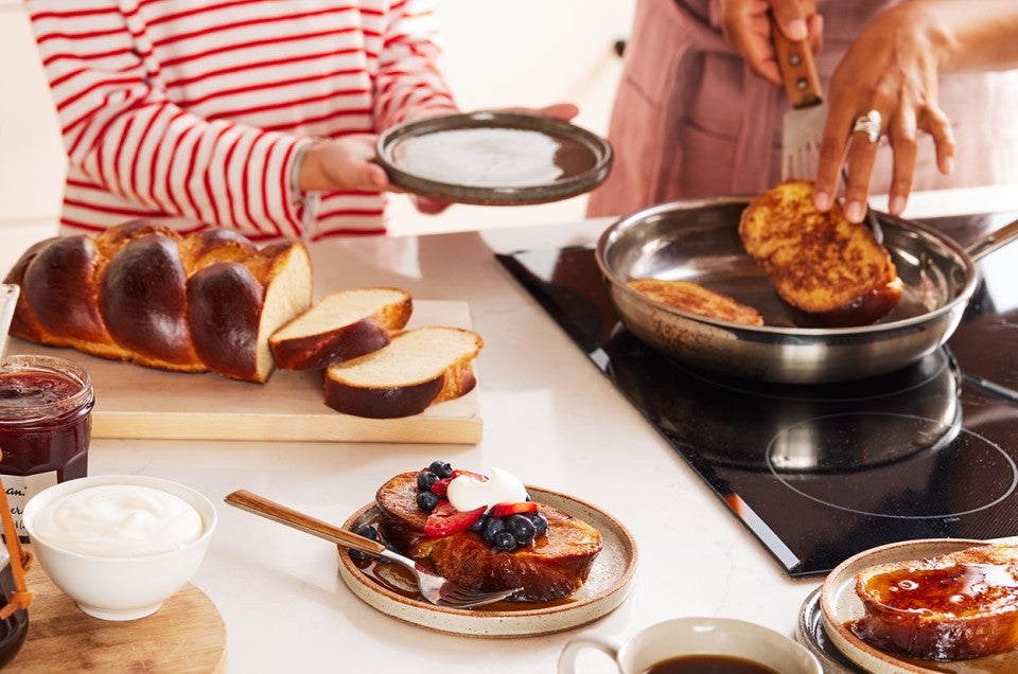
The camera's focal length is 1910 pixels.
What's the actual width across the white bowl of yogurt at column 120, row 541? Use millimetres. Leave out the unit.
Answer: 100
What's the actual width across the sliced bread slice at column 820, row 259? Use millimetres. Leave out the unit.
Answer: 81
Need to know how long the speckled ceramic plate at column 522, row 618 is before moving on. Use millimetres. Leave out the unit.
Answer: 162
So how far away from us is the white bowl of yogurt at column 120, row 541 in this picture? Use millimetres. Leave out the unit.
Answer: 1049
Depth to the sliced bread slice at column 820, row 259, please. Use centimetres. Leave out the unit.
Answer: 153.8
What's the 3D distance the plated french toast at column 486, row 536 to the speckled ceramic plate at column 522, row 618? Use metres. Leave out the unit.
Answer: 0.055
